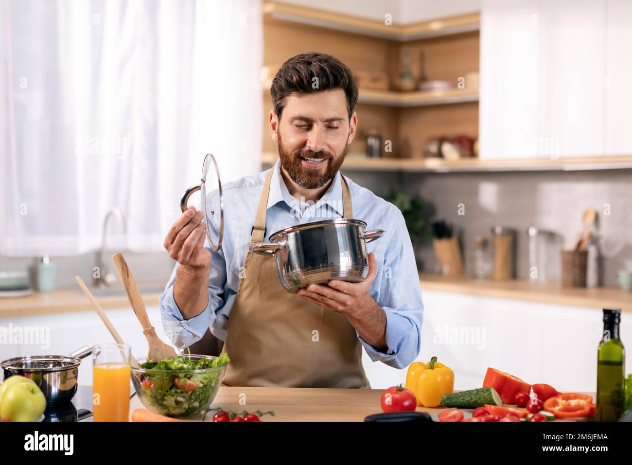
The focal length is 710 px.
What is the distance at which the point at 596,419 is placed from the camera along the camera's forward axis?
4.77ft

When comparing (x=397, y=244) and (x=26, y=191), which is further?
(x=26, y=191)

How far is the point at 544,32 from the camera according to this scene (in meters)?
3.66

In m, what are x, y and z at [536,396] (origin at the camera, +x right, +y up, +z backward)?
(0.48, -0.36, -1.55)

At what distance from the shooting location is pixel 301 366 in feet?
6.15

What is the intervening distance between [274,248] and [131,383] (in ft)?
1.78

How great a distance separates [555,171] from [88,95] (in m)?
2.55

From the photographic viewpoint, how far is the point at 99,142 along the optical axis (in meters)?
3.49

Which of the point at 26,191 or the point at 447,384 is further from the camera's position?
the point at 26,191

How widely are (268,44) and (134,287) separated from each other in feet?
8.79

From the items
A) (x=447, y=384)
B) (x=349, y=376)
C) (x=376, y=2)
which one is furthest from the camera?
(x=376, y=2)

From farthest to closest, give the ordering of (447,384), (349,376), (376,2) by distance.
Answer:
(376,2), (349,376), (447,384)

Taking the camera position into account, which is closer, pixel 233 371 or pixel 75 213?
pixel 233 371

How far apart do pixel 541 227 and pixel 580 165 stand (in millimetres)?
567

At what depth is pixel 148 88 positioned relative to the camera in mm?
3602

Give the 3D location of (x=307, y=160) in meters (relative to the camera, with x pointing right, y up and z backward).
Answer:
(-0.02, 0.19, -1.92)

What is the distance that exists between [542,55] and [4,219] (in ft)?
9.07

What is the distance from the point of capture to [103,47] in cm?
348

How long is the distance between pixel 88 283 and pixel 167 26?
1373 millimetres

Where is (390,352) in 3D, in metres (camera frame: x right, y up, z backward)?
(0.19, -0.31, -1.84)

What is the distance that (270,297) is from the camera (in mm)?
1900

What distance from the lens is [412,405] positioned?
149 centimetres

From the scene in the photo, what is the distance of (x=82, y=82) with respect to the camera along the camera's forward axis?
11.3 ft
